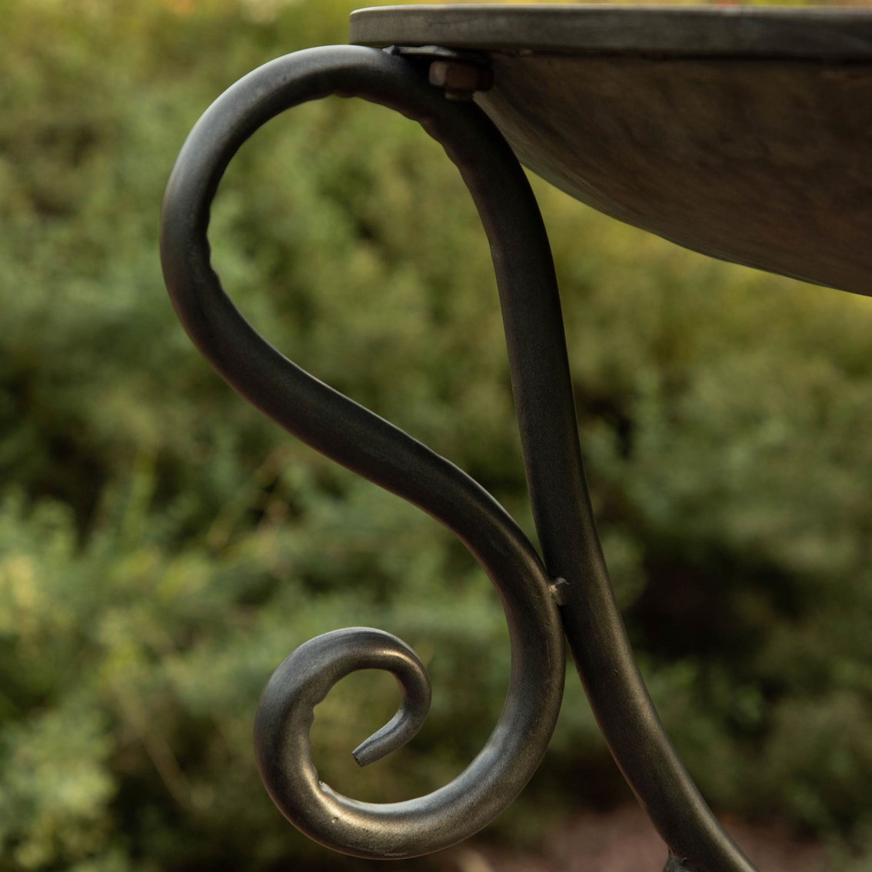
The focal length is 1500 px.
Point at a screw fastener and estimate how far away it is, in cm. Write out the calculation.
Pixel: (460, 78)
Edges: (430, 74), (493, 83)
Span in the image = sqrt((493 - 430)^2 + (83 - 74)^2) = 64 px
True span: about 1.9 cm
Distance = focal length * true span / span in the image = 1500 * 1.9 / 64 = 44.5 cm
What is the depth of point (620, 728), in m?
0.495
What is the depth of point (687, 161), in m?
0.407
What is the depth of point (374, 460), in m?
0.478
